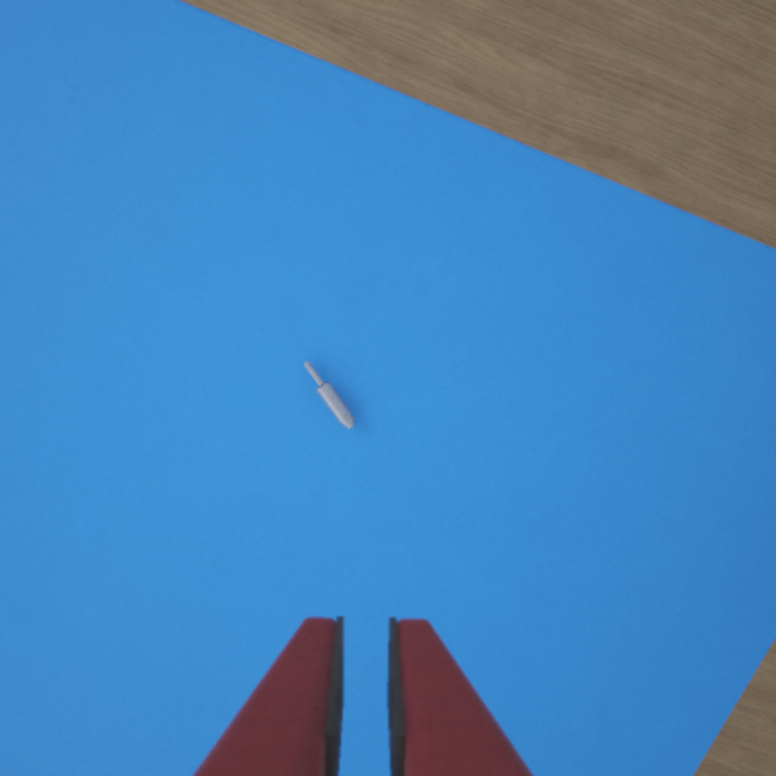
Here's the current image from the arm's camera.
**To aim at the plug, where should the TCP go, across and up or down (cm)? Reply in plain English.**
Lining the jaws up with the plug requires a translation of 2.3 cm to the left and 0.3 cm up.

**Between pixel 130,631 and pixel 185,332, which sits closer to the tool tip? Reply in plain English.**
Relative to the fingertips, the closer of pixel 130,631 and pixel 185,332 is pixel 185,332.

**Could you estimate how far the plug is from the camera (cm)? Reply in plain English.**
The camera sees the plug at a depth of 33.7 cm.

